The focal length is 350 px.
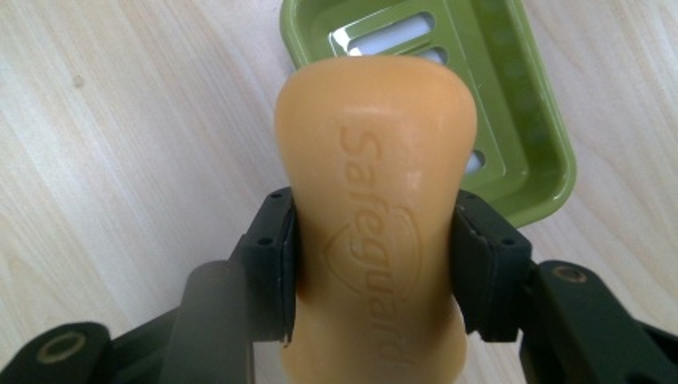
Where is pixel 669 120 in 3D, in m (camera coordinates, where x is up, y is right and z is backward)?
(0.036, 0.167, -0.174)

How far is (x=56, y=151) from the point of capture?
0.582 feet

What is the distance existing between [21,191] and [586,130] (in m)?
0.292

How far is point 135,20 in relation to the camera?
0.171 meters

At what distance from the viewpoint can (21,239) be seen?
182 millimetres

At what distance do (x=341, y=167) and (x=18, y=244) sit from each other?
20.2cm

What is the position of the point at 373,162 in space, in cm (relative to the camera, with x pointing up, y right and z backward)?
(0.7, 0.8, -7.5)

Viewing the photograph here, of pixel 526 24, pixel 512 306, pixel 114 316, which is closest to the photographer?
pixel 512 306

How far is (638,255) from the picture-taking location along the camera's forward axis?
0.581 feet

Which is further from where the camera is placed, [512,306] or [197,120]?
[197,120]

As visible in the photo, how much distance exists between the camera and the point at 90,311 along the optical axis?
0.605 feet

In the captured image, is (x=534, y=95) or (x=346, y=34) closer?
(x=534, y=95)

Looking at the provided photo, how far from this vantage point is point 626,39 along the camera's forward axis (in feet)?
0.561

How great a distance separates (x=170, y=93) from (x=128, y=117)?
0.98 inches

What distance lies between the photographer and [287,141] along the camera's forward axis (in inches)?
3.19

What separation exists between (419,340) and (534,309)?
2.8 cm

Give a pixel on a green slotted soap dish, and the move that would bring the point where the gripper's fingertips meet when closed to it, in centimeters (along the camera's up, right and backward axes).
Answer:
(512, 96), offset (5.1, 6.9, -4.1)

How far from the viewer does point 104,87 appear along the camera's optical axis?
174mm
